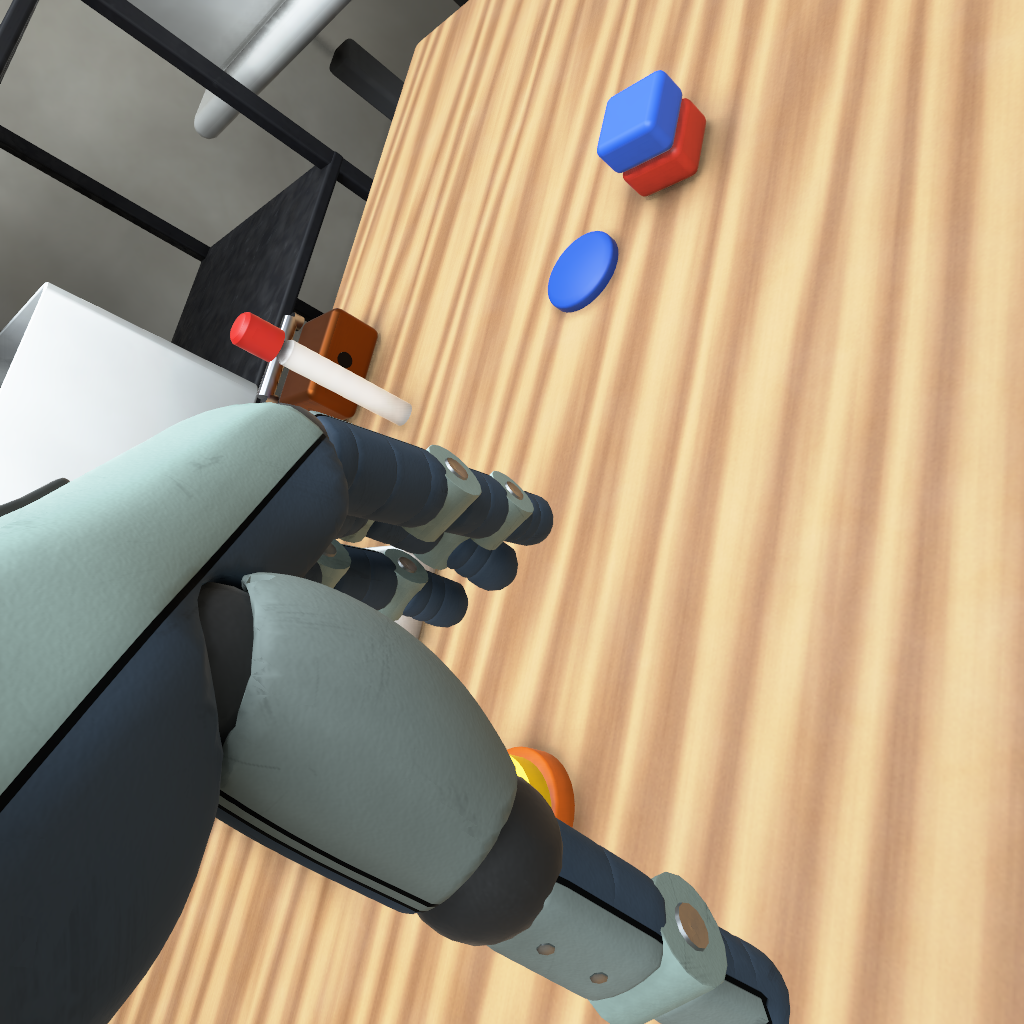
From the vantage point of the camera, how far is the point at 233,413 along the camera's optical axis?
11.0 cm

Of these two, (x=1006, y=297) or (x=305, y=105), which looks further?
(x=305, y=105)

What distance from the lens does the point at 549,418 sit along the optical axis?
1.920 ft

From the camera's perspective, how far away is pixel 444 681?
0.09m

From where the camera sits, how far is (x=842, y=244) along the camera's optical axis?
451 mm

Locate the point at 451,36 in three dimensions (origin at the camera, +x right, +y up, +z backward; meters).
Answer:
(-0.072, 0.567, -0.988)

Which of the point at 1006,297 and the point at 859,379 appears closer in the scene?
the point at 1006,297

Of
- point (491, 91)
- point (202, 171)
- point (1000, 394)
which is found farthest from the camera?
point (202, 171)

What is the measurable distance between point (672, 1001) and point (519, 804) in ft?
0.11

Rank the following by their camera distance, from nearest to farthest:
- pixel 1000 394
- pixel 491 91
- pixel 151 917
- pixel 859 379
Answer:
pixel 151 917 < pixel 1000 394 < pixel 859 379 < pixel 491 91

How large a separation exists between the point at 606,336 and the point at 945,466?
0.858ft

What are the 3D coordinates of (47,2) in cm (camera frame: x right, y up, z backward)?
(-125.4, 137.5, -223.6)

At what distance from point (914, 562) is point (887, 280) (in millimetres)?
154

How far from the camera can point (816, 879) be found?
34.3cm

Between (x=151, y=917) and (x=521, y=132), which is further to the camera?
(x=521, y=132)

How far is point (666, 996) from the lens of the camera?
100 mm

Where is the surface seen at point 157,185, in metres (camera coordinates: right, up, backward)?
(-1.026, 0.945, -2.397)

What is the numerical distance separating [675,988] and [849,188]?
0.47m

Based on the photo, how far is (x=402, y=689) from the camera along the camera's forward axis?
0.08 metres

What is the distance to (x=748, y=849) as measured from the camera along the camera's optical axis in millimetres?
369

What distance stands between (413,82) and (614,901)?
1.10 meters

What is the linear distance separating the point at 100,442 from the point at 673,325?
97.8 centimetres

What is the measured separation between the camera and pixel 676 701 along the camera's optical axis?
42.4 cm
